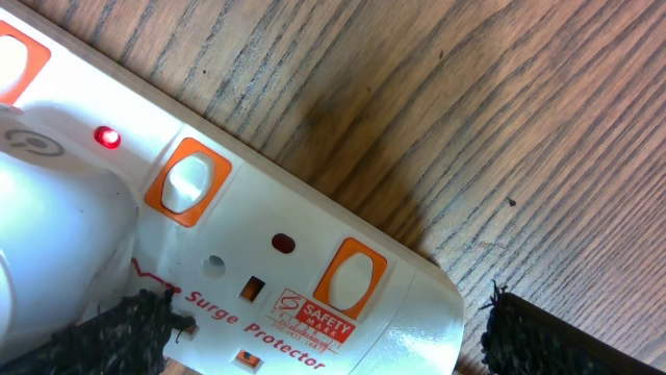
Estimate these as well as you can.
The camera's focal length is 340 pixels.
What do the fingertips have to move, sideways, up/down and forward/back, to reach the socket @ (270, 259)?
left by 1.8 cm, up by 1.0 cm, forward by 1.0 cm
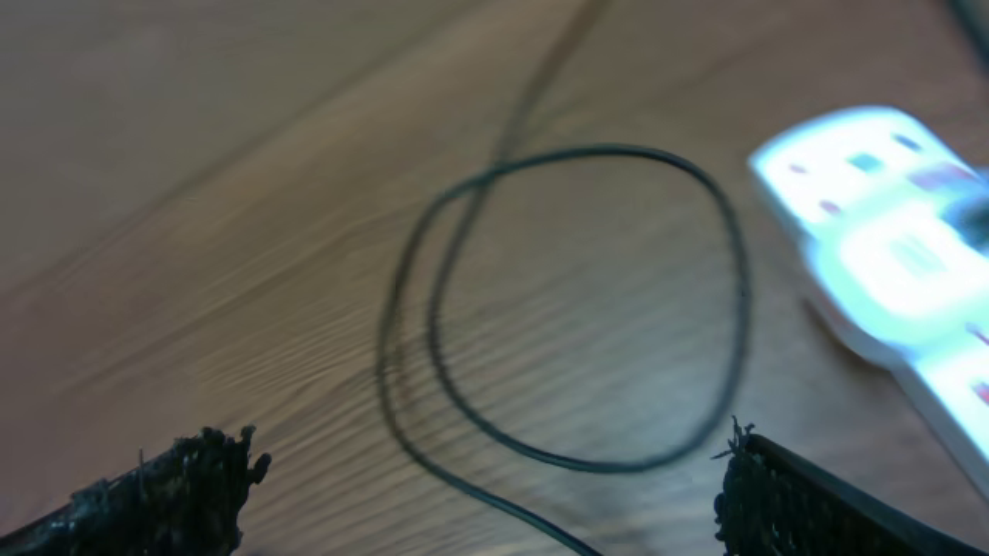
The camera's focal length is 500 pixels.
What do the fingertips have to move, sideways, up/down and forward/back, to reach the white elongated power strip @ (881, 264)?
[A] left by 13.6 cm, up by 0.3 cm, forward by 8.8 cm [B] right by 13.6 cm, up by 0.3 cm, forward by 8.8 cm
B
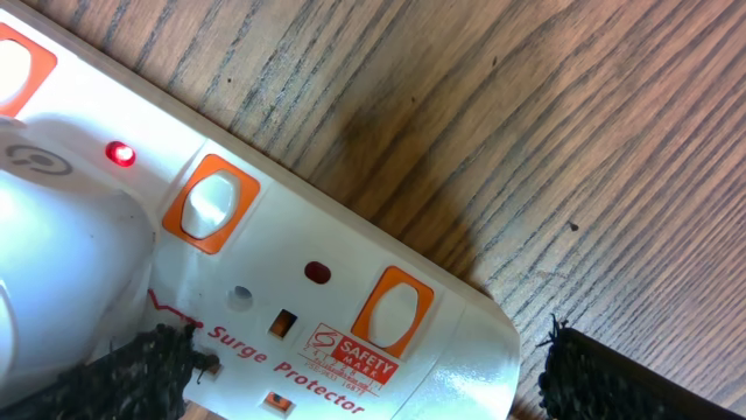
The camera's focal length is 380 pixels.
What do the fingertips have to move, sideways, up/down and forward/back, to reach the red light @ (119, 152)?
[A] right by 6.0 cm, up by 4.6 cm, forward by 1.5 cm [B] left by 6.0 cm, down by 4.6 cm, forward by 1.5 cm [C] right by 6.0 cm, down by 4.6 cm, forward by 1.5 cm [D] left by 6.0 cm, up by 4.6 cm, forward by 1.5 cm
D
